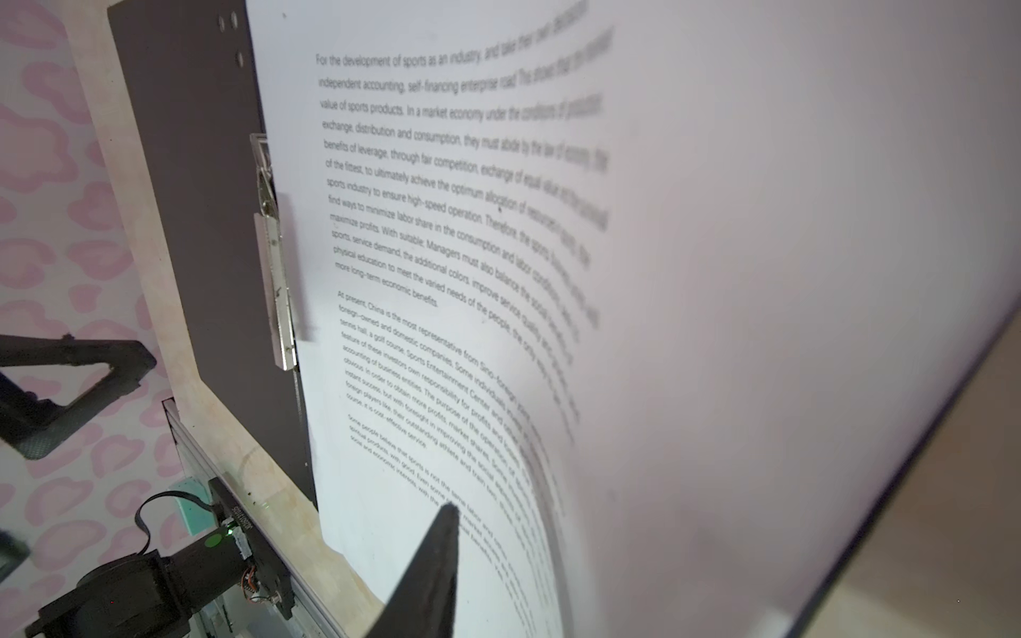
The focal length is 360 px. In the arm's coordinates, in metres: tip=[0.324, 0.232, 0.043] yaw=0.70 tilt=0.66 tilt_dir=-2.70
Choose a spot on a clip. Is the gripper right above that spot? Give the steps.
Clip: pixel (276, 287)
Spot straight below the gripper: (549, 469)
Offset right in the image ≈ -0.159 m
Offset up in the image ≈ 0.035 m
Image right, in the arm's axes = (cos(yaw), sin(yaw)) = (cos(0.70), sin(0.70)) = (0.765, 0.644)
Image up, in the arm's axes = (-sin(yaw), cos(yaw)) = (-0.644, 0.765)
Move = offset right · image right + offset up · image up = -0.159 · (0.765, 0.644) + 0.035 · (-0.644, 0.765) = (-0.144, -0.076) m
New position = tip + move = (0.324, 0.232) + (-0.144, -0.076) = (0.180, 0.156) m
Distance to move = √((-0.144)² + (-0.076)²) = 0.163 m
Lined up (within 0.02 m)? 0.163 ≥ 0.02, so no
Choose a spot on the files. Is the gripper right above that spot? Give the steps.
Files: pixel (719, 276)
Spot straight below the gripper: (549, 469)
Offset right in the image ≈ 0.038 m
Offset up in the image ≈ 0.062 m
Image right, in the arm's axes = (cos(yaw), sin(yaw)) = (cos(0.70), sin(0.70)) = (0.765, 0.644)
Image up, in the arm's axes = (-sin(yaw), cos(yaw)) = (-0.644, 0.765)
Move = offset right · image right + offset up · image up = 0.038 · (0.765, 0.644) + 0.062 · (-0.644, 0.765) = (-0.011, 0.072) m
New position = tip + move = (0.324, 0.232) + (-0.011, 0.072) = (0.313, 0.304) m
Distance to move = √((-0.011)² + 0.072²) = 0.073 m
Lined up (within 0.02 m)? 0.073 ≥ 0.02, so no
